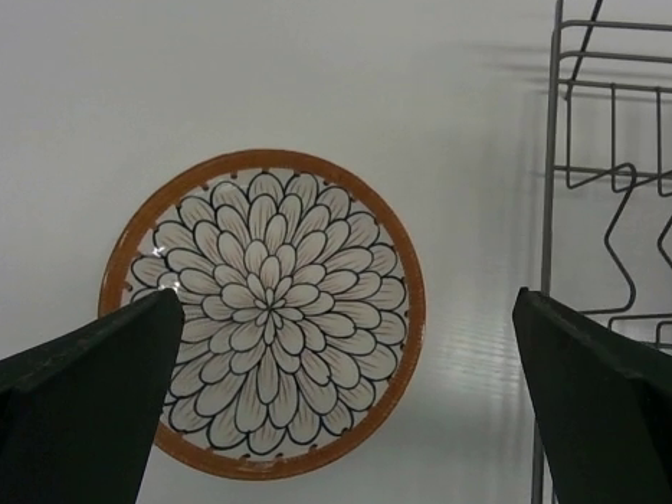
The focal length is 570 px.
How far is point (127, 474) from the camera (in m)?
0.114
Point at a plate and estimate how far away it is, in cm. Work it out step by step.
Position in the image: (289, 265)
Opposite edges: (206, 161), (333, 459)
Size in the image = sqrt((333 - 206)**2 + (459 - 161)**2) = 324 px
True size ~ 20.5 cm
Depth = focal length * true size / size in the image = 570 * 20.5 / 324 = 36.1 cm
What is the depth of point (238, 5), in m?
0.430
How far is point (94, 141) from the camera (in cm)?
41.2
